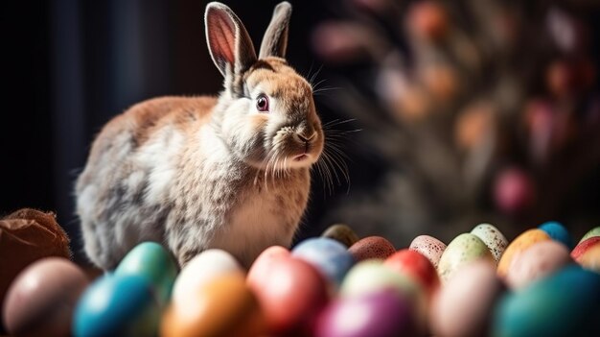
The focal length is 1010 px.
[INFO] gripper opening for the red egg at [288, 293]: 1.7 in.
